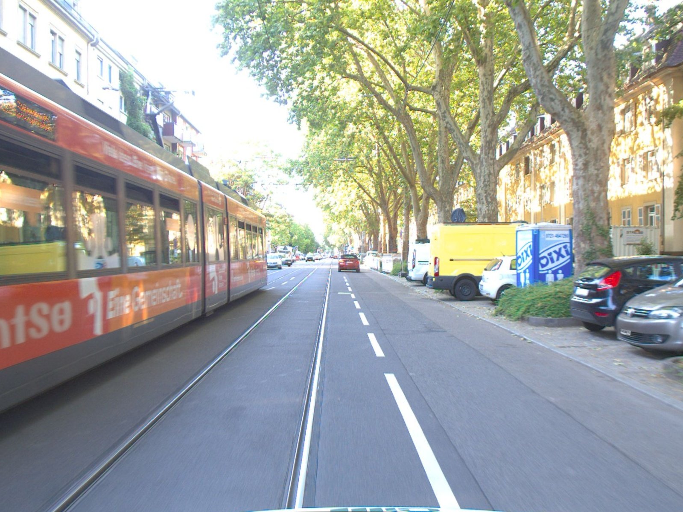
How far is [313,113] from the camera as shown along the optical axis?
4063 centimetres

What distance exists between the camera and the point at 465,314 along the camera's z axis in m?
18.3

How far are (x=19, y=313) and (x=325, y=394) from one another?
10.8 feet

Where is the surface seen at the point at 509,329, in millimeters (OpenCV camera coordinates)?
(3543, 1467, 14453)

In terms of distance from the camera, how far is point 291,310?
18.8m

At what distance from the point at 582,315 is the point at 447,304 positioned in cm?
903

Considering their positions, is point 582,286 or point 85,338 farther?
point 582,286

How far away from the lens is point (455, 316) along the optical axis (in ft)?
57.6

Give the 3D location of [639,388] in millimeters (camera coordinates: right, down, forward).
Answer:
(3656, 1546, 8438)

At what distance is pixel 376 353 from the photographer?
10.6m

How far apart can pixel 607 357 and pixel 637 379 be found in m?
1.76

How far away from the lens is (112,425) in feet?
21.0

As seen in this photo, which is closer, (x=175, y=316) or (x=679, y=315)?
(x=679, y=315)

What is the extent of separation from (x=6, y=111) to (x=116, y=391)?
3.44 metres

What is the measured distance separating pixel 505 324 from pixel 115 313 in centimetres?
930

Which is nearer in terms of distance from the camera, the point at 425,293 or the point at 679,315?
the point at 679,315

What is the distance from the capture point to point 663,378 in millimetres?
8679

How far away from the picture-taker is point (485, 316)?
56.3ft

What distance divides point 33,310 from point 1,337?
60cm

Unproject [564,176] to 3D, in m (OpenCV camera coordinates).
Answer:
(16.68, -5.69, 51.32)

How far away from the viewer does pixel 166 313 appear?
1086 cm

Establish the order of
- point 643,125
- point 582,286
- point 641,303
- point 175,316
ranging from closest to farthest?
point 641,303 → point 175,316 → point 582,286 → point 643,125

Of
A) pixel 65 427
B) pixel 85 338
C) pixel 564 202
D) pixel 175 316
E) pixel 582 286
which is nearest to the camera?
pixel 65 427
